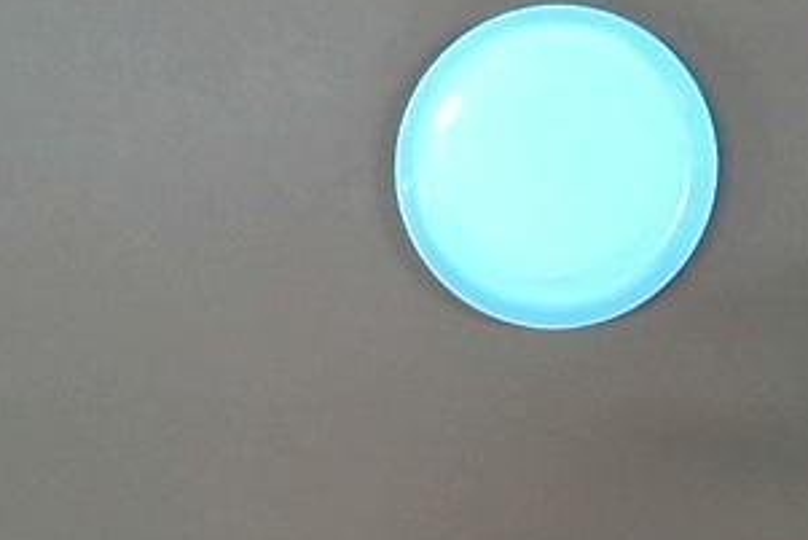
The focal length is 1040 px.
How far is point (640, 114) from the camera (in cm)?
60.6
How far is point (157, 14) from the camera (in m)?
0.619
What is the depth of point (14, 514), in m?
0.672
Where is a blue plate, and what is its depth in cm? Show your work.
Pixel: (559, 143)
Edge pixels: (555, 6), (555, 329)
Apparent span = 329 − 6 = 323 px
Actual span ≈ 18.6 cm
Distance from the camera = focal length × actual span ÷ apparent span = 1040 × 18.6 ÷ 323 = 59.9 cm
